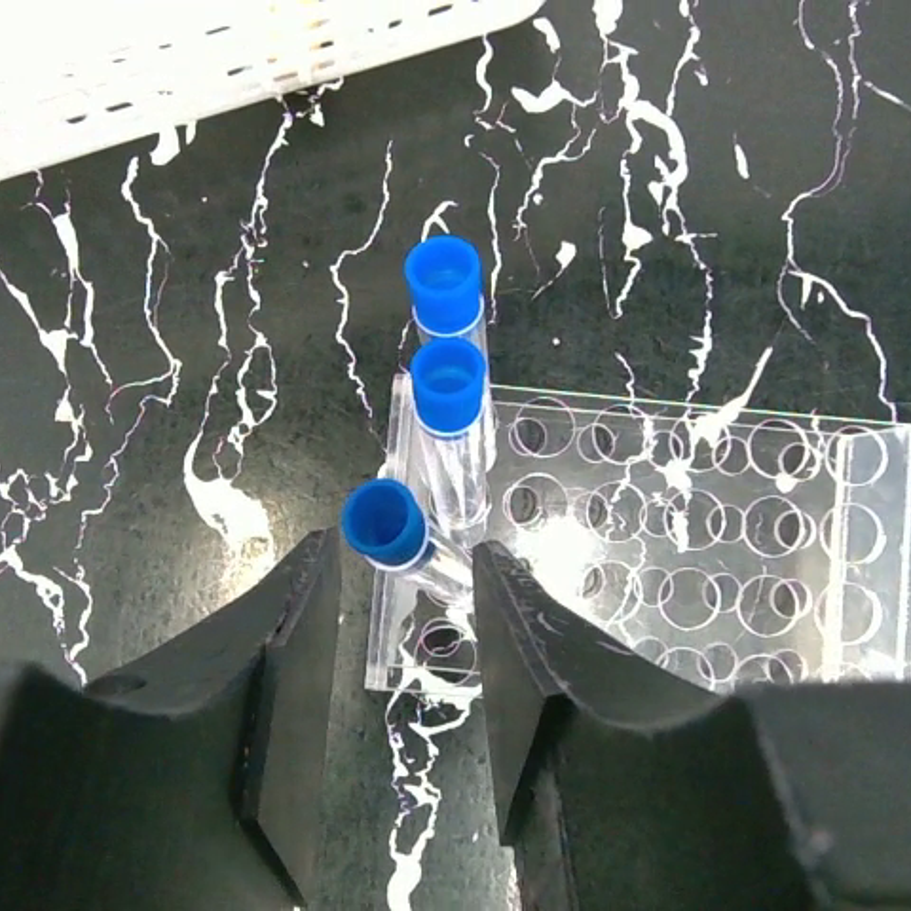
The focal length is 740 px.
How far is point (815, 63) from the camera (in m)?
0.22
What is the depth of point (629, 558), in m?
0.21
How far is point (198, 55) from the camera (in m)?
0.17
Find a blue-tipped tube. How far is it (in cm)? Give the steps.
Position in the image: (386, 526)
Edges: (382, 570), (432, 526)
Span in the image = √((432 − 382)² + (570 − 526)²) = 67 px
Actual span ≈ 1.2 cm
Depth = focal length × actual span / span in the image = 740 × 1.2 / 67 = 13.3 cm
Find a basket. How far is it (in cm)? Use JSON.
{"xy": [82, 93], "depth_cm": 16.9}
